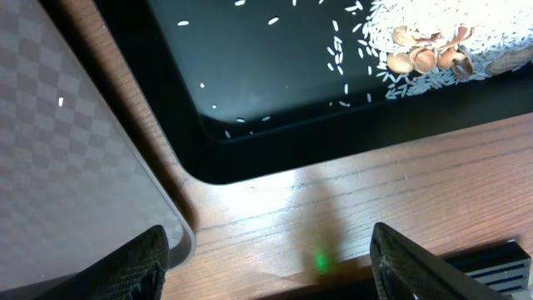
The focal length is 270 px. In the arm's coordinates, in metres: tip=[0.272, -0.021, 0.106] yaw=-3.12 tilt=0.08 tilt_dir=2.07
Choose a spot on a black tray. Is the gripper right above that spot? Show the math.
Black tray: at (258, 62)
Spot straight below the gripper: (258, 119)
Gap right in the picture ≈ 0.000 m
Gap up in the picture ≈ 0.041 m
Picture right, in the arm's axes = (cos(yaw), sin(yaw)) = (cos(-3.12), sin(-3.12)) = (-1.000, -0.022)
Picture up, in the arm's axes = (-sin(yaw), cos(yaw)) = (0.022, -1.000)
Move = gap right · picture right + gap up · picture up = 0.000 · (-1.000, -0.022) + 0.041 · (0.022, -1.000) = (0.001, -0.041) m
Goal = tip + move = (0.272, -0.021) + (0.001, -0.041) = (0.273, -0.062) m
Distance to move = √(0.001² + (-0.041)²) = 0.041 m
Lined up (within 0.02 m)? 0.041 ≥ 0.02, so no
